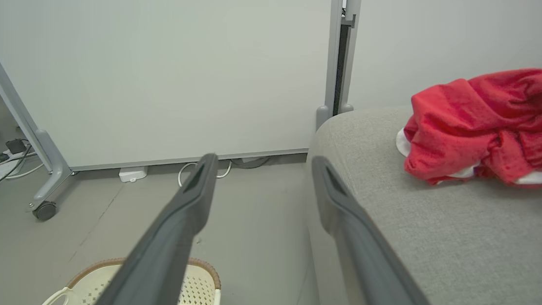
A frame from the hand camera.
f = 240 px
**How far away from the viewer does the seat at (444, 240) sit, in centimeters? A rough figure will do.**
23 cm

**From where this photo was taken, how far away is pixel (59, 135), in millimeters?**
773 mm

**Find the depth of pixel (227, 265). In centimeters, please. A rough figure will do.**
59 cm

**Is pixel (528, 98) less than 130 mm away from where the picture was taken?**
No

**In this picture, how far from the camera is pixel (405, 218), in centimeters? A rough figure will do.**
26 cm

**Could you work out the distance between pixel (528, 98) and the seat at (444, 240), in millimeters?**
172 mm

